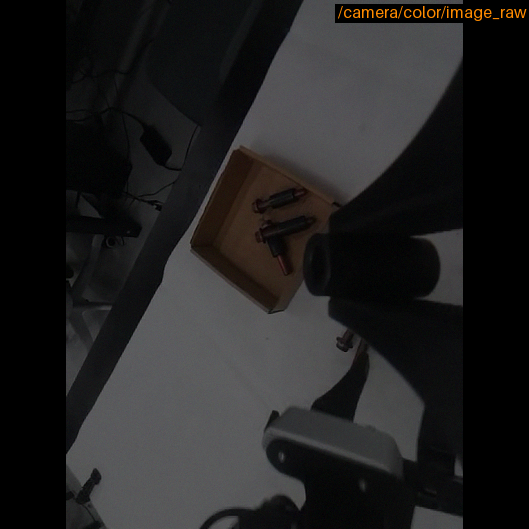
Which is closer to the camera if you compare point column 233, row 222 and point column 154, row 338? point column 233, row 222
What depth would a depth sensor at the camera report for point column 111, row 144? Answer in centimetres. 177.7
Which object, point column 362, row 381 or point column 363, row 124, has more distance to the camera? point column 363, row 124
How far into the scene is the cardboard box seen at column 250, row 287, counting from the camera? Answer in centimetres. 51.5
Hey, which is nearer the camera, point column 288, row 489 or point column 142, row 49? point column 288, row 489
